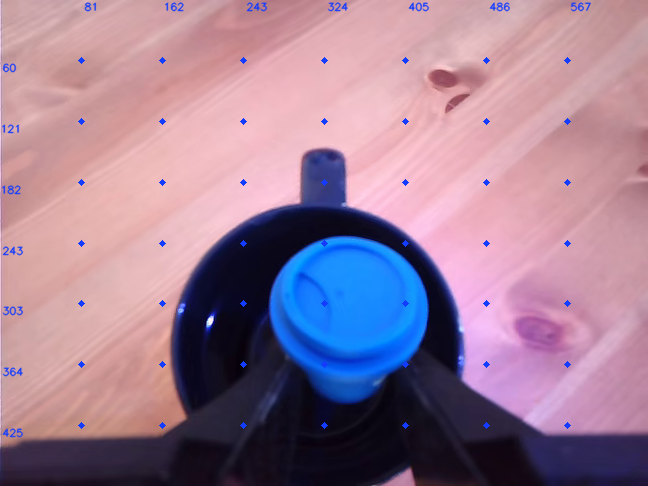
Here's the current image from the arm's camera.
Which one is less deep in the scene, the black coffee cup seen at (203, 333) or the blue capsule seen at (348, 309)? the blue capsule
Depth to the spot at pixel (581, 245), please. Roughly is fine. around 0.24 metres
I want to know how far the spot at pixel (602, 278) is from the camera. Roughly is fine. around 0.23 metres
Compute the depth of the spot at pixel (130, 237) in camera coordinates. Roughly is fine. around 0.23 metres
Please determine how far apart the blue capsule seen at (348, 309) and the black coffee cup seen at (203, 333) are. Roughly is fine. around 0.06 metres
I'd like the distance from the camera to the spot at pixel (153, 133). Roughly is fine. around 0.25 metres
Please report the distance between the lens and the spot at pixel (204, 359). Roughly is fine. around 0.14 metres
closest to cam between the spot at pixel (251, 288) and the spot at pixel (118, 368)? the spot at pixel (251, 288)
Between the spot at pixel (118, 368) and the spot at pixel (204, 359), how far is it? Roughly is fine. around 0.10 metres
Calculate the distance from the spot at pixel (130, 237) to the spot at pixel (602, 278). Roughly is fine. around 0.24 metres
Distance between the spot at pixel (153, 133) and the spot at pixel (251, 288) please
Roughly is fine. around 0.14 metres
